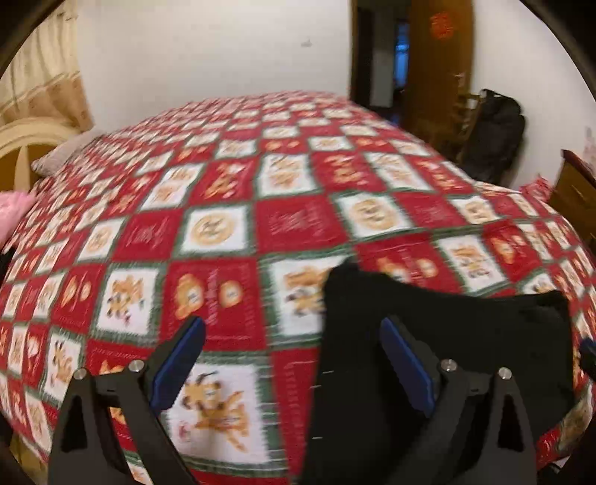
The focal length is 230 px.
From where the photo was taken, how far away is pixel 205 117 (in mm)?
728

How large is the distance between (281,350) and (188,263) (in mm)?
131

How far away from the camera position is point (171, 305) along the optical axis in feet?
0.606

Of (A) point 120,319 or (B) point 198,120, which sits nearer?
(A) point 120,319

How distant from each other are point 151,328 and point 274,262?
0.134 m

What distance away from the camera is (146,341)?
15.9 centimetres

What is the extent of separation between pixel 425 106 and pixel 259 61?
170.6 cm

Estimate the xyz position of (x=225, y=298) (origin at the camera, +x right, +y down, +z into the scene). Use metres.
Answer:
(-0.058, 0.038, 0.191)

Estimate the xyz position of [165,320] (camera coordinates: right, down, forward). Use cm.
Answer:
(-11.1, 5.8, 17.4)

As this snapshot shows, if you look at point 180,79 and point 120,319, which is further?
point 180,79

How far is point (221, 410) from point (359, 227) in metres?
0.222

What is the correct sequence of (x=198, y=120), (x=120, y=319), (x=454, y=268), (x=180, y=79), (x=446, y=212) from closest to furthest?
(x=120, y=319), (x=454, y=268), (x=446, y=212), (x=198, y=120), (x=180, y=79)

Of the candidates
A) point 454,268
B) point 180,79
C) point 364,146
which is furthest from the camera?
point 180,79

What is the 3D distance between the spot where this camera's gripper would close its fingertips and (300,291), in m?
0.065

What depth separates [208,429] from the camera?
11.7 centimetres

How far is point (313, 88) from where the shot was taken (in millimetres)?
1792

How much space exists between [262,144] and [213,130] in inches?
8.80

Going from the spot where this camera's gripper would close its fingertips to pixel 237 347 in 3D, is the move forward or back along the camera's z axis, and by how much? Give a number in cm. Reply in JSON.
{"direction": "forward", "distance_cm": 3.1}

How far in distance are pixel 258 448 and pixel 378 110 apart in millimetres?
4453

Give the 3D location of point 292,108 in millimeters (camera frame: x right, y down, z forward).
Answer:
(5, -502, 673)

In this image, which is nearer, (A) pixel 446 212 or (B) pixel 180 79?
(A) pixel 446 212

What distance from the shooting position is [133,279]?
0.203 meters

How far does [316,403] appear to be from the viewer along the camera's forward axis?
4.98 inches

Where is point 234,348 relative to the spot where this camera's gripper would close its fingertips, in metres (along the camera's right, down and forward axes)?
(-0.044, 0.037, 0.030)

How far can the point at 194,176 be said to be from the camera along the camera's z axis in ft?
1.161

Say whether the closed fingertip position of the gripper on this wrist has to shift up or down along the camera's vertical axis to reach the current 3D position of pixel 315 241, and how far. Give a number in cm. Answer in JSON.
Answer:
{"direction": "up", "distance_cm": 4.9}

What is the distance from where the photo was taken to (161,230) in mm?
258
